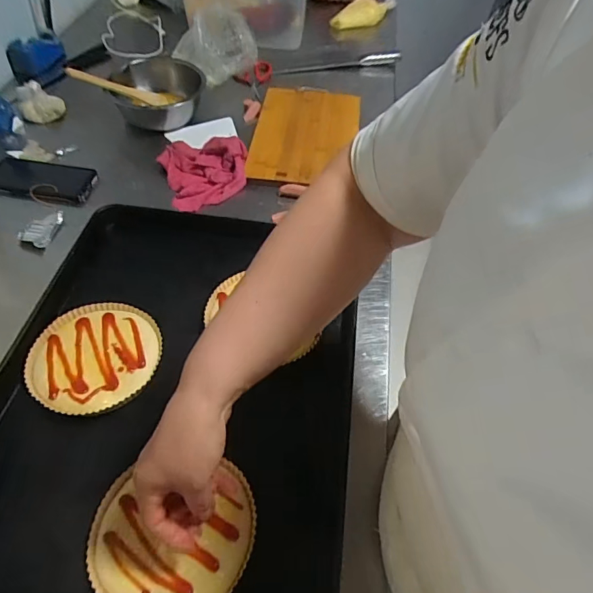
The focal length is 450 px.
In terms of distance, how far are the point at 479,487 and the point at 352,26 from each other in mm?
1225

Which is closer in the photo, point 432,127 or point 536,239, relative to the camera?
point 536,239

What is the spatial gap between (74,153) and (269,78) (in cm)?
44.6

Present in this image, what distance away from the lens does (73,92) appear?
0.93 meters

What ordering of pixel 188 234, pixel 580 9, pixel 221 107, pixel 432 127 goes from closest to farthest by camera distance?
pixel 580 9
pixel 432 127
pixel 188 234
pixel 221 107

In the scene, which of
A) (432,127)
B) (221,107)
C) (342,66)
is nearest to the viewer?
(432,127)

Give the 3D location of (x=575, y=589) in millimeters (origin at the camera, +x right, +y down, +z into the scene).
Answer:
(100, 105, 163)

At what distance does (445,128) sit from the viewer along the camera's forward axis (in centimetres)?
27.4

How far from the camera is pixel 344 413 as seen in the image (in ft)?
1.71

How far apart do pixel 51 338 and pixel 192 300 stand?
0.581 feet

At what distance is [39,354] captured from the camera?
0.53 meters

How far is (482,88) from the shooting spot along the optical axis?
0.24m

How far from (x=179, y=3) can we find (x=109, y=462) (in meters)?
1.13

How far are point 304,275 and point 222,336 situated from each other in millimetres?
78

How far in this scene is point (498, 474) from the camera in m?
0.20

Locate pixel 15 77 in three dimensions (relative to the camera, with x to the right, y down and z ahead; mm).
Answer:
(-579, -452, 937)

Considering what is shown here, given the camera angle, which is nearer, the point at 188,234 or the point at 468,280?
the point at 468,280

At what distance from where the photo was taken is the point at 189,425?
1.079 feet

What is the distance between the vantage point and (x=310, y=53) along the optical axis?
1104mm

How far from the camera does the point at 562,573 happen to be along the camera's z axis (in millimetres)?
167

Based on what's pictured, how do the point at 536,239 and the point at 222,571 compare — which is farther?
the point at 222,571

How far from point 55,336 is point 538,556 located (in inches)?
21.06

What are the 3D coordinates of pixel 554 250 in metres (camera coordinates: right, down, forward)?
(0.104, -0.018, 0.184)
